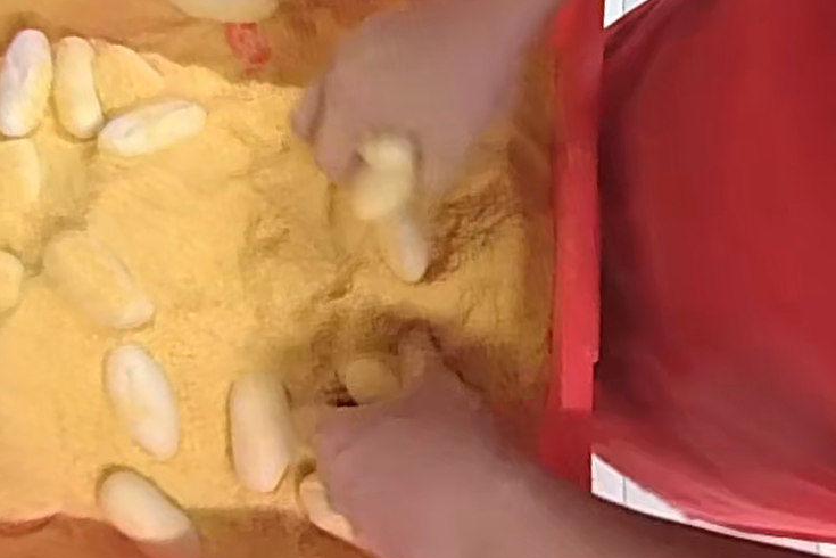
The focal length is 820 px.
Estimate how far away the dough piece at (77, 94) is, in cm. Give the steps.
Edges: (67, 37), (82, 140)
Actual span ≈ 6.6 cm
Apparent span = sqrt((82 - 67)^2 + (140 - 37)^2) = 104 px
Distance = focal length * actual span / apparent span = 820 * 6.6 / 104 = 52.0 cm
